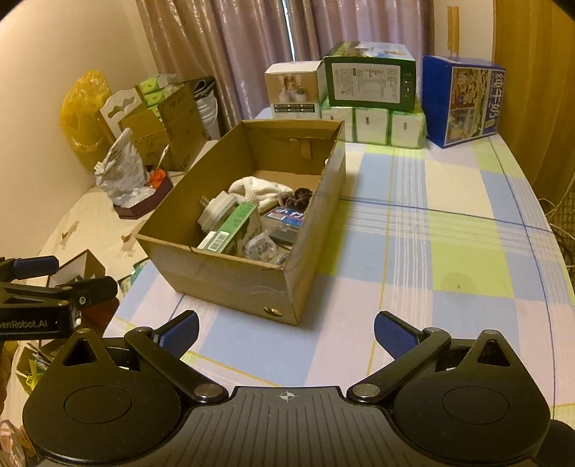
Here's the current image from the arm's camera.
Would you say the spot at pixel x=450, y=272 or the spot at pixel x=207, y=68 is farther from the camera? the spot at pixel x=207, y=68
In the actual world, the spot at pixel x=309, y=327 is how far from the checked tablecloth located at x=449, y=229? 297 mm
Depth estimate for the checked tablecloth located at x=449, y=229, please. 410 mm
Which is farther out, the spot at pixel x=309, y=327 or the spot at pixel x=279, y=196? the spot at pixel x=279, y=196
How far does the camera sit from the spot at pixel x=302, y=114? 637 mm
